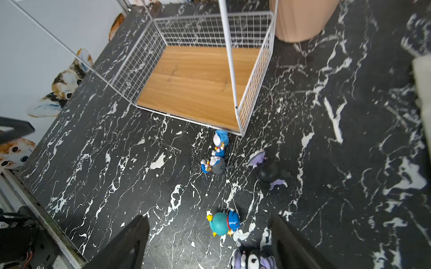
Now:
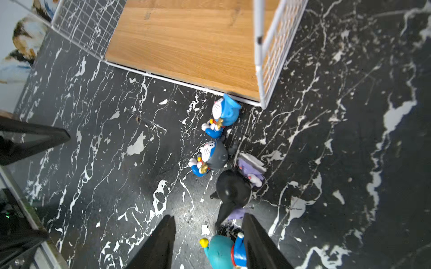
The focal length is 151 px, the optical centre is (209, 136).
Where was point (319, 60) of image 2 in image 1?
[270, 111]
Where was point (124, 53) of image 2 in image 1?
[152, 101]
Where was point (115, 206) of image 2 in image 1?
[139, 208]
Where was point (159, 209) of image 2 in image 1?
[175, 205]
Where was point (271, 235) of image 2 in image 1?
[250, 210]
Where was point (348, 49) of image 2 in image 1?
[283, 107]
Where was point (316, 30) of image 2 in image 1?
[267, 96]
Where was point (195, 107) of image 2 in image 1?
[201, 136]
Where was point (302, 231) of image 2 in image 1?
[267, 205]
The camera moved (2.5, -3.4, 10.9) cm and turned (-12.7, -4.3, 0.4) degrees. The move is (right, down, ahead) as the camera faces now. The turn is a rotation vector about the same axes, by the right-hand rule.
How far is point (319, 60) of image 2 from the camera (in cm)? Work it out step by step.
Match in image 1: (270, 111)
Lens distortion: small, but non-square pixels can throw off triangulation
Estimated depth ≈ 15.5 cm
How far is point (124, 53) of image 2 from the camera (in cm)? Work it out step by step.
Match in image 1: (152, 101)
Lens distortion: small, but non-square pixels can throw off triangulation
Estimated depth ≈ 25.3 cm
